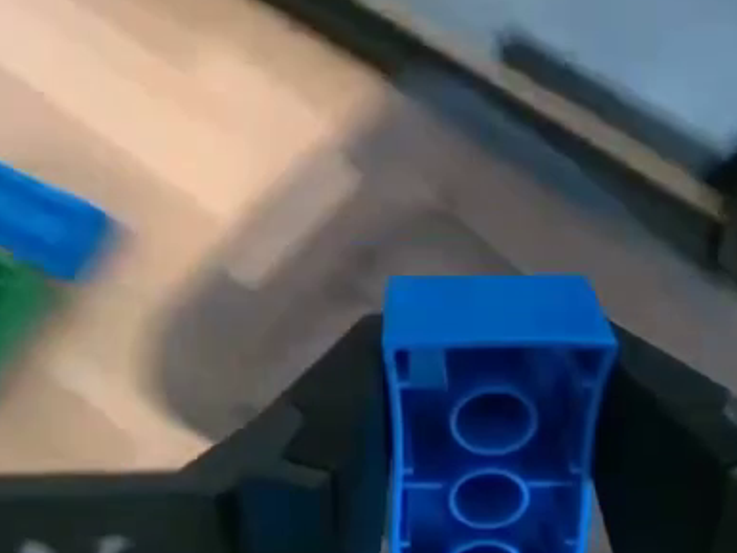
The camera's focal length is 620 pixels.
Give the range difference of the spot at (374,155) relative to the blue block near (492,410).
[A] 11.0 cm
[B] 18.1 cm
B
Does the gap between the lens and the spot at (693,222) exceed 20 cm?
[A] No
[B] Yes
B
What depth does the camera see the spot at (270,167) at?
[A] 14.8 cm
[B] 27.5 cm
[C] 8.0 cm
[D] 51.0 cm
B
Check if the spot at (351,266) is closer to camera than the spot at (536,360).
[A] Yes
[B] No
B
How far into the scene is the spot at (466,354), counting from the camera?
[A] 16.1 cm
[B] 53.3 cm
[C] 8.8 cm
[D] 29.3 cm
C
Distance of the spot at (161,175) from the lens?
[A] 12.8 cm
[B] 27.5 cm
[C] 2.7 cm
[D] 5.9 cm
B
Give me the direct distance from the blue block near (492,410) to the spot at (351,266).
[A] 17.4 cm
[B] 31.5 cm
A
